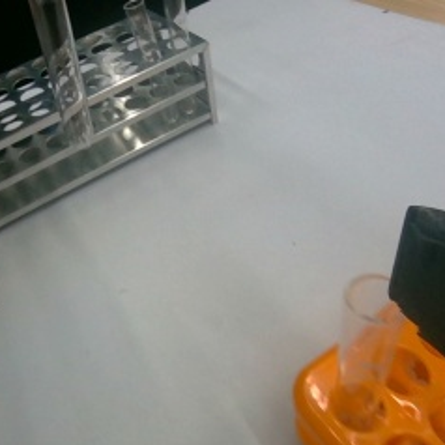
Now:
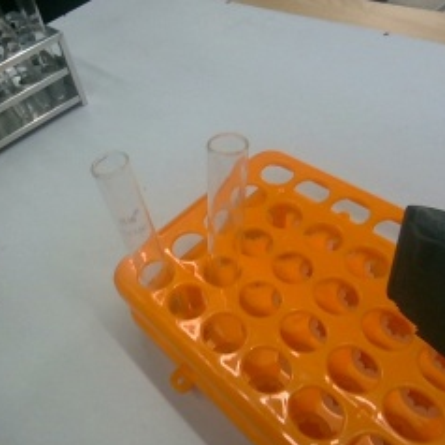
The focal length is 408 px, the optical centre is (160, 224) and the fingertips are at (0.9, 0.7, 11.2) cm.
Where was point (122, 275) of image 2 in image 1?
[301, 386]
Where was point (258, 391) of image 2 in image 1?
out of view
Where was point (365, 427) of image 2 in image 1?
out of view
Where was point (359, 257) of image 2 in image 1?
out of view
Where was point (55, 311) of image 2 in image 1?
[185, 389]
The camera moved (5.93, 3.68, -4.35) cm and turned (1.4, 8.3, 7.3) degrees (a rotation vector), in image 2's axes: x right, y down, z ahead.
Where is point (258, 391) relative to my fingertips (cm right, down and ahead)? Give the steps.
Match in image 1: out of view, so can't triangulate
Depth by eye ≈ 15.1 cm
Right of the camera = (x - centre x) * depth / focal length = (258 - 160) * 15.1 / 408 = 3.6 cm
Down from the camera = (y - centre y) * depth / focal length = (391 - 224) * 15.1 / 408 = 6.2 cm
From the fingertips = (right, down, depth) - fingertips = (3.6, 6.2, 15.1) - (0.9, 0.7, 11.2) = (2.7, 5.5, 3.9) cm
Between the fingers? no
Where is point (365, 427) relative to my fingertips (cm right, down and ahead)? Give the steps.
Match in image 1: out of view, so can't triangulate
Depth by eye ≈ 13.7 cm
Right of the camera = (x - centre x) * depth / focal length = (365 - 160) * 13.7 / 408 = 6.9 cm
Down from the camera = (y - centre y) * depth / focal length = (427 - 224) * 13.7 / 408 = 6.8 cm
From the fingertips = (right, down, depth) - fingertips = (6.9, 6.8, 13.7) - (0.9, 0.7, 11.2) = (6.0, 6.1, 2.5) cm
Between the fingers? no
